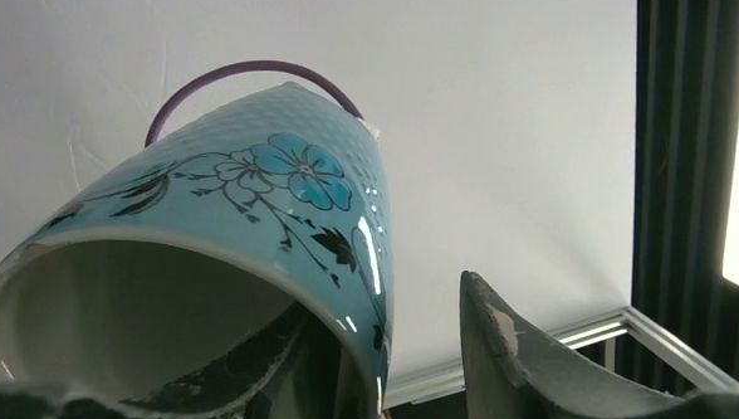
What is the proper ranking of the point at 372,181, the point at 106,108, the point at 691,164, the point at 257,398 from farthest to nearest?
the point at 691,164
the point at 106,108
the point at 372,181
the point at 257,398

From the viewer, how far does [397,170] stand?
2.534 ft

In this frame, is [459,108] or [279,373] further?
[459,108]

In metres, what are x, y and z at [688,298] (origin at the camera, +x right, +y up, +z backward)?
(1.460, -0.409, -2.381)

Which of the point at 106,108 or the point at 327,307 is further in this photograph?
the point at 106,108

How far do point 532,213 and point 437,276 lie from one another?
181 millimetres

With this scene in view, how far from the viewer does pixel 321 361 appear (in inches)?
4.25

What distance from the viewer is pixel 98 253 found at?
13.6cm

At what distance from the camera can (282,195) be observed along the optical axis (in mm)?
109

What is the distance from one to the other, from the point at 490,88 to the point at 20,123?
585 mm

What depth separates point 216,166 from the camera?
4.35 inches

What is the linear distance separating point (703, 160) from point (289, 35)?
6.984 feet

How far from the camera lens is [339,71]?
707 mm

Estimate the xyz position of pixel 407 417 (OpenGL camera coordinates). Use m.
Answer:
(0.065, -0.344, -0.895)

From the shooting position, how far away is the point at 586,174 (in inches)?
33.56

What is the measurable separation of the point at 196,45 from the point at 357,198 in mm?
596

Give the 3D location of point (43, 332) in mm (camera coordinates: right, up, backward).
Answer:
(-70, -27, -121)

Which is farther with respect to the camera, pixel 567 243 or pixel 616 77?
pixel 567 243

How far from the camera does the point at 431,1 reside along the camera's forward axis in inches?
27.67

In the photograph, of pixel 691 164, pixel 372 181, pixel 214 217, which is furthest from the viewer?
pixel 691 164

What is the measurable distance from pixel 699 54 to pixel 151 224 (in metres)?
2.527

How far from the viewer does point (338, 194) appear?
123 mm

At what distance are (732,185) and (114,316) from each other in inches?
97.90
